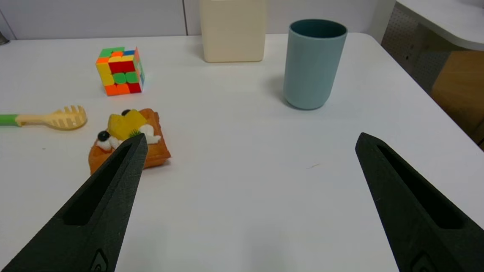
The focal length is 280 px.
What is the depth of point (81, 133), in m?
0.373
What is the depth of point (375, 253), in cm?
23.7
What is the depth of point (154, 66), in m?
0.513
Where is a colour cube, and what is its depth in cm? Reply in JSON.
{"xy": [118, 63], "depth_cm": 40.7}
